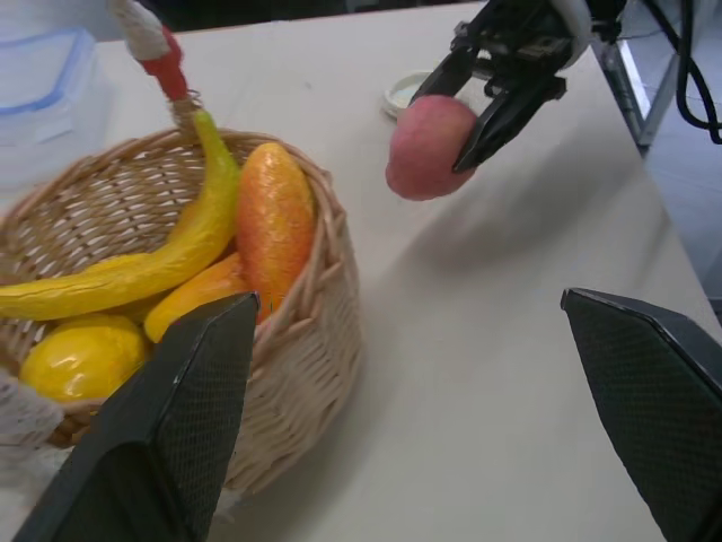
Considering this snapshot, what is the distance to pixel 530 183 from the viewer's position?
34.0 cm

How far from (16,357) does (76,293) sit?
0.139 ft

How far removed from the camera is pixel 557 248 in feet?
0.97

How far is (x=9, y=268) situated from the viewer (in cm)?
22.5

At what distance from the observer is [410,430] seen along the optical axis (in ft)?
0.77

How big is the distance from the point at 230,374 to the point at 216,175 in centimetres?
18.2

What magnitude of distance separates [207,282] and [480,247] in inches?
7.14

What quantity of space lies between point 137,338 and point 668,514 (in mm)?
242

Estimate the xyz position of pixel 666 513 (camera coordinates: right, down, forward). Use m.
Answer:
(0.047, 0.037, 0.068)

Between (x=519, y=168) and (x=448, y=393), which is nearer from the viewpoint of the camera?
(x=448, y=393)

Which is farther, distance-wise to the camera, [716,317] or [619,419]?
[716,317]

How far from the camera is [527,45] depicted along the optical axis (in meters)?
0.25

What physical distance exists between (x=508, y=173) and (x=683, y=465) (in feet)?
1.03

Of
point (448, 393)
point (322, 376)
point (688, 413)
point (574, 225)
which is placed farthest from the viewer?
point (574, 225)

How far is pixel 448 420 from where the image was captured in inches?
9.20

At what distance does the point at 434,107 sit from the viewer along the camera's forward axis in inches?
9.72

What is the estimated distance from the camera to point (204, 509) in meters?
0.07

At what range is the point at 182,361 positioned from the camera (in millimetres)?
66

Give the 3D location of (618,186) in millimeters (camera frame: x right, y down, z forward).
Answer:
(191, -64, 325)

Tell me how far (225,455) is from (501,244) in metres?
0.27

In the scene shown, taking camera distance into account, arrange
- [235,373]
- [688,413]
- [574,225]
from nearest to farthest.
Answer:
[688,413], [235,373], [574,225]

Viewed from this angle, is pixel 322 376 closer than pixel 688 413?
No

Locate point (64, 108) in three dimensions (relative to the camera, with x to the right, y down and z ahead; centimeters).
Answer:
(-29.9, -16.6, 44.0)
